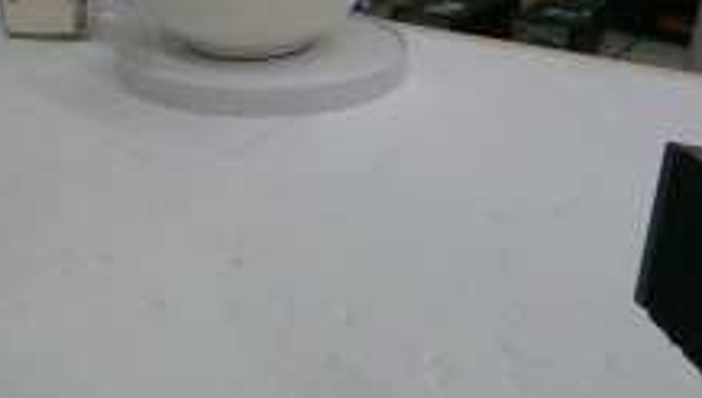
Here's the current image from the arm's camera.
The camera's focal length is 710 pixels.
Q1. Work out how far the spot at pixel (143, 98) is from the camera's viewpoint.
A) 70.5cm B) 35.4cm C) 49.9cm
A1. B) 35.4cm

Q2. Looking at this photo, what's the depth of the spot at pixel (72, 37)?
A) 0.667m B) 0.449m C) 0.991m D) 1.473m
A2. B) 0.449m

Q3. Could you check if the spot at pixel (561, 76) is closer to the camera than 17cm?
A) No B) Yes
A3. A) No

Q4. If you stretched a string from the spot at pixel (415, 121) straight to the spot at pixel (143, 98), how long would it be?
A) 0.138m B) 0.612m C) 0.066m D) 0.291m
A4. A) 0.138m

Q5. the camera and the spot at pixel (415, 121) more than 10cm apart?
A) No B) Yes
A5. B) Yes

